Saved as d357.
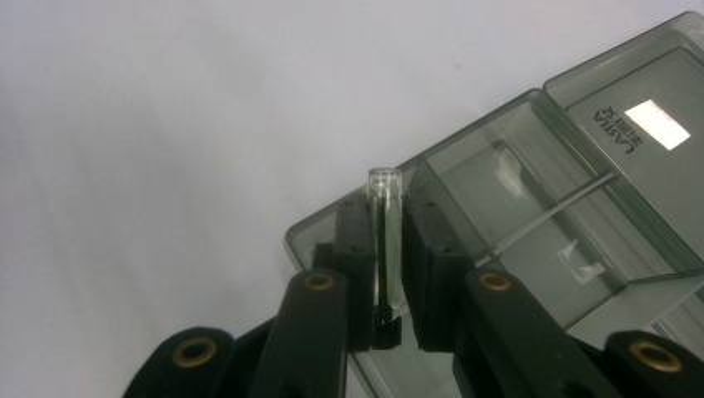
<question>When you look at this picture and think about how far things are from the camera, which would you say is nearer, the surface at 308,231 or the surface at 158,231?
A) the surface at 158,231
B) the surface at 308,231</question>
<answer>B) the surface at 308,231</answer>
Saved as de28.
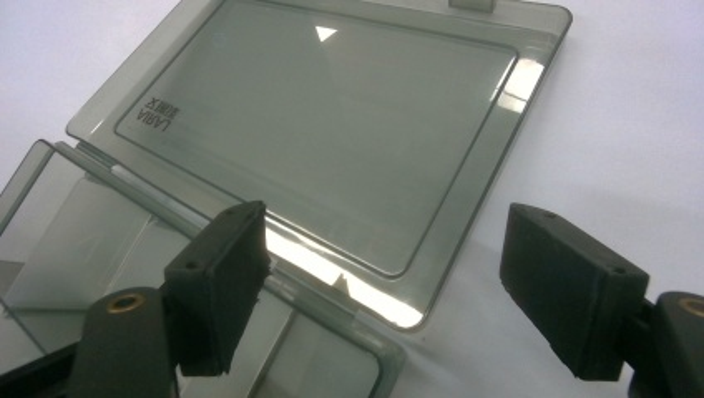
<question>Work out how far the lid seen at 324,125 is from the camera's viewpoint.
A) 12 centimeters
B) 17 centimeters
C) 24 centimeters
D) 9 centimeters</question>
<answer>B) 17 centimeters</answer>
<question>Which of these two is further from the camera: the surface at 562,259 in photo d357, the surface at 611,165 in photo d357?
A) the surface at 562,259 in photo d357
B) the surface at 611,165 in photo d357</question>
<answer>A) the surface at 562,259 in photo d357</answer>
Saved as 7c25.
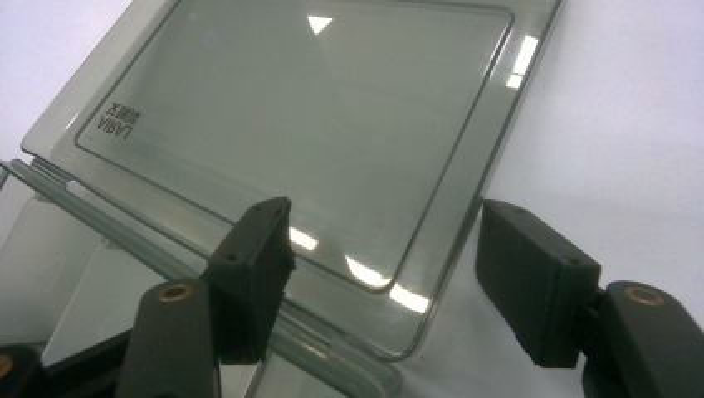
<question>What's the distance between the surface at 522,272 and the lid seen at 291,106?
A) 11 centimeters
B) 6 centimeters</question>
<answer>A) 11 centimeters</answer>
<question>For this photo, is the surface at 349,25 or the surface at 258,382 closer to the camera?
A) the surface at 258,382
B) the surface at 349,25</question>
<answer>A) the surface at 258,382</answer>
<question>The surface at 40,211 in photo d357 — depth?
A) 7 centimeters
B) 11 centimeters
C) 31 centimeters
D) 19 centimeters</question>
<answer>D) 19 centimeters</answer>
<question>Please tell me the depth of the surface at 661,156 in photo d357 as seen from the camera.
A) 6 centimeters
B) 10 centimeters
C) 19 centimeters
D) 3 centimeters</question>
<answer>C) 19 centimeters</answer>
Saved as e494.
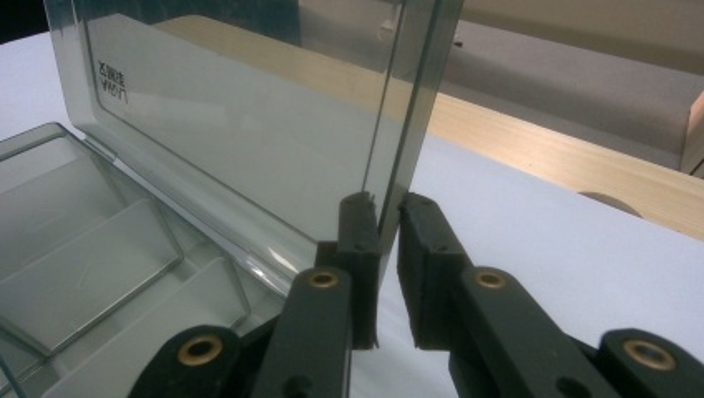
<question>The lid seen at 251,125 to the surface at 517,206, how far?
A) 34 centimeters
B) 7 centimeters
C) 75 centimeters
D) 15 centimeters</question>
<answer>D) 15 centimeters</answer>
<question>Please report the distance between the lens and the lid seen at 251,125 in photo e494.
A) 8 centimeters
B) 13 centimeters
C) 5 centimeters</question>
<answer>B) 13 centimeters</answer>
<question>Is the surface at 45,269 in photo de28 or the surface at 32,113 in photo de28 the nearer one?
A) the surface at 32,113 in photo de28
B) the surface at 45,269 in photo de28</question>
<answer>B) the surface at 45,269 in photo de28</answer>
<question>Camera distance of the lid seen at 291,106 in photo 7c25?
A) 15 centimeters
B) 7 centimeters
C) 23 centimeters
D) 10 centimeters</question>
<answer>A) 15 centimeters</answer>
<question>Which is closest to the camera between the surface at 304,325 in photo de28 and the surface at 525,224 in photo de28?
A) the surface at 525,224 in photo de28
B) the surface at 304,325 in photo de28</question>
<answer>A) the surface at 525,224 in photo de28</answer>
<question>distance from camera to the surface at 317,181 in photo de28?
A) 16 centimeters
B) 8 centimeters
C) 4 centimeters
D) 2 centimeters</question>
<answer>A) 16 centimeters</answer>
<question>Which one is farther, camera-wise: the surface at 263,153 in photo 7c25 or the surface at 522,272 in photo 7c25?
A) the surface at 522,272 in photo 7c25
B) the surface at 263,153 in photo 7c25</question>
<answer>B) the surface at 263,153 in photo 7c25</answer>
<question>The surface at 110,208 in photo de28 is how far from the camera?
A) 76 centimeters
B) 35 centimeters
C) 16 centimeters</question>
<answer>C) 16 centimeters</answer>
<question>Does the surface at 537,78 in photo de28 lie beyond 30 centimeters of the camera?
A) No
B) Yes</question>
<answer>A) No</answer>
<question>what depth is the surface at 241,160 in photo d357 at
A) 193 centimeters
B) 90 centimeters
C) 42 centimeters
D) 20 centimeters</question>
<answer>D) 20 centimeters</answer>
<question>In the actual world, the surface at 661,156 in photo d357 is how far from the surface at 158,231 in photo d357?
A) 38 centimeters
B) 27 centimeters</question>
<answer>B) 27 centimeters</answer>
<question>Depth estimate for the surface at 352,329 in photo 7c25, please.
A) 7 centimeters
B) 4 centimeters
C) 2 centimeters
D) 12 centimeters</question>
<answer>D) 12 centimeters</answer>
